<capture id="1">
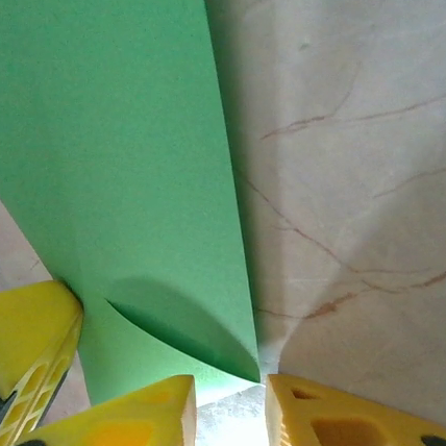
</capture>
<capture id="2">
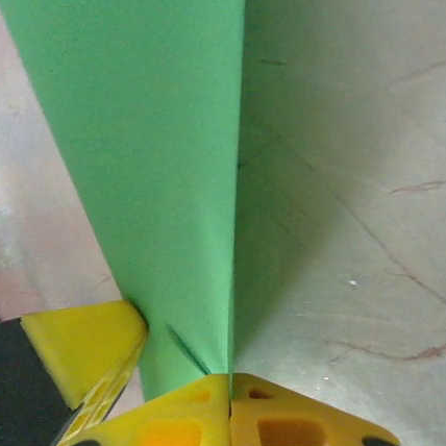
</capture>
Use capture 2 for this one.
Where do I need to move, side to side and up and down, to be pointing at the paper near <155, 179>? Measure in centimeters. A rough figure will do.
left 2 cm; up 4 cm
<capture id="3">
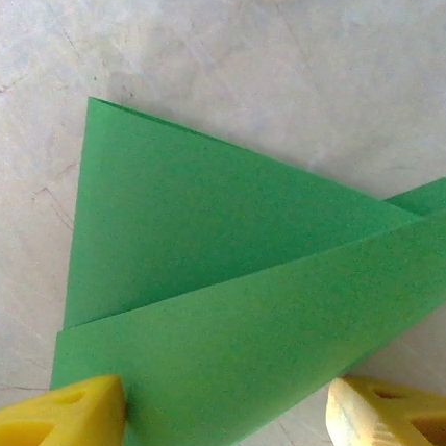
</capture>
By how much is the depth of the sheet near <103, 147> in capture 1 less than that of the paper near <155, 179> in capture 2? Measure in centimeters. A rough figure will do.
2 cm
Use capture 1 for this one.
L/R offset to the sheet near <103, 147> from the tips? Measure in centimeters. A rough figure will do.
left 3 cm
